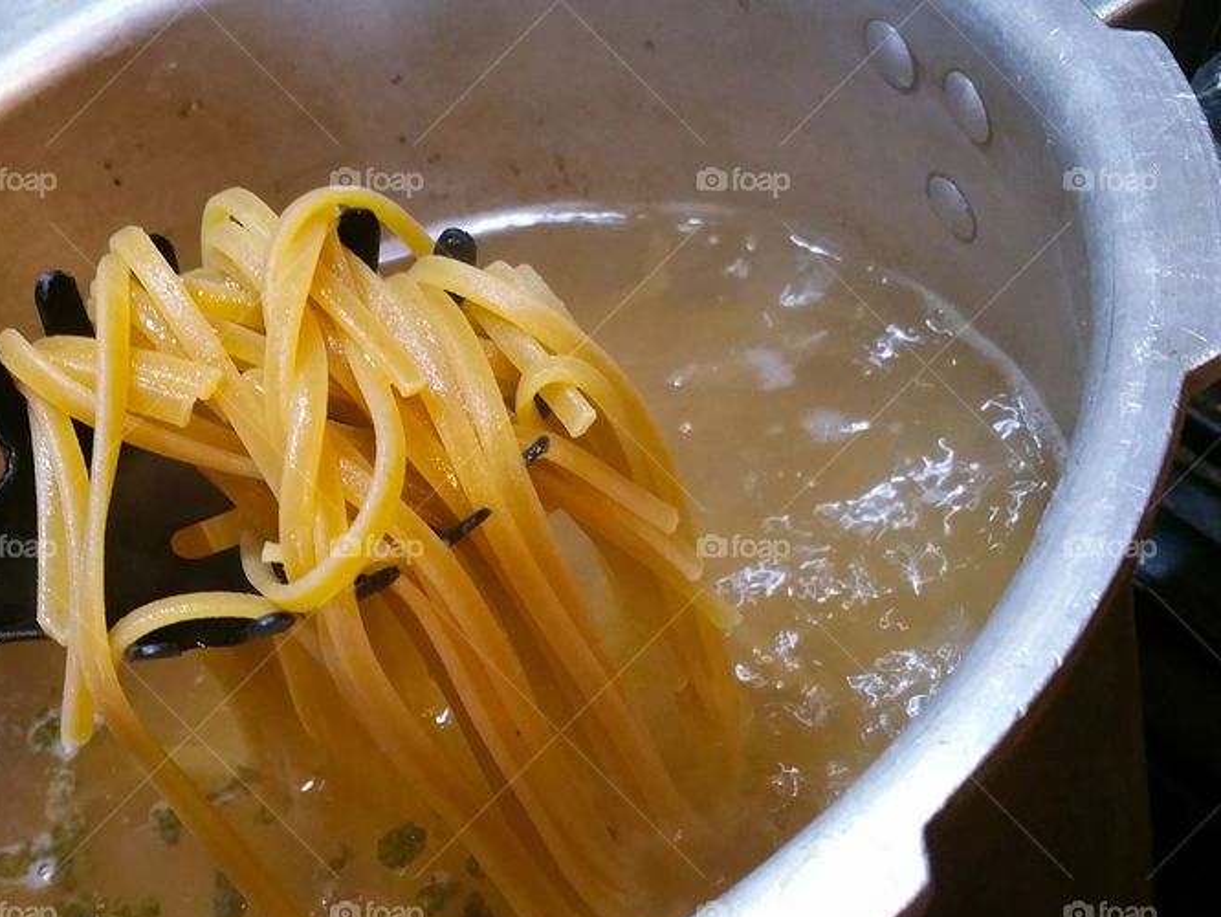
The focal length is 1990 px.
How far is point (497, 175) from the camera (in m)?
0.464
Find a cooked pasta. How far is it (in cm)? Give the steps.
Pixel: (418, 496)
Edge pixels: (110, 243), (671, 837)
Size in pixels = sqrt((671 - 110)^2 + (837 - 243)^2) = 817 px
Physical size ≈ 14.0 cm
Distance from the camera = focal length * physical size / size in pixels = 1990 * 14.0 / 817 = 34.1 cm
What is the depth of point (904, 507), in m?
0.383
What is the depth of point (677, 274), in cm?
44.5
